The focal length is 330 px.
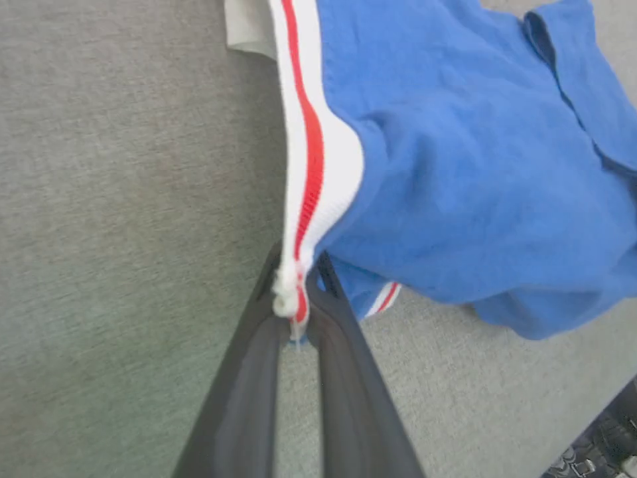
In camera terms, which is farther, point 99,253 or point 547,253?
point 547,253

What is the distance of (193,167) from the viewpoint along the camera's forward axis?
12.1 cm

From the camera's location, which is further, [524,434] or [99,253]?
[524,434]

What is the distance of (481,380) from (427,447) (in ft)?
0.147

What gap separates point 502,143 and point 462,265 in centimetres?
4.9

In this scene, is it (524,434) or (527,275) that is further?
(524,434)

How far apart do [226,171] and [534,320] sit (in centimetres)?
15.2

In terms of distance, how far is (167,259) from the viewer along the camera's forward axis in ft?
0.378

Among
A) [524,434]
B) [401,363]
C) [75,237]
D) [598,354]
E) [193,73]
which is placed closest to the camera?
[75,237]

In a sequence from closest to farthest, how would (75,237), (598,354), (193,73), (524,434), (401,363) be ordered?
1. (75,237)
2. (193,73)
3. (401,363)
4. (524,434)
5. (598,354)

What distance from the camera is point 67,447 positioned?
0.099m

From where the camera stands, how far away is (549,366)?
0.204 m

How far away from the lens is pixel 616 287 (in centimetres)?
17.3

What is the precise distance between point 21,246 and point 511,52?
0.242m

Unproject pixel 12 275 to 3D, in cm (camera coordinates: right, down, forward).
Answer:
(-10.0, 1.2, 9.5)

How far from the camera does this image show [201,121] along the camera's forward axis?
0.408ft

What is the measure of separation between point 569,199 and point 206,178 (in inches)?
5.75

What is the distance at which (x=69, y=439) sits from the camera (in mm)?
99

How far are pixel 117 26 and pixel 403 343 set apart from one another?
0.183 m

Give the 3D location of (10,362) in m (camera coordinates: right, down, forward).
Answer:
(-0.099, 0.040, 0.093)

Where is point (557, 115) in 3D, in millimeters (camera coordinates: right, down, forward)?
(119, -62, 167)

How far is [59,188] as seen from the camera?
10.2cm

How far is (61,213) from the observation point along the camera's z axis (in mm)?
102
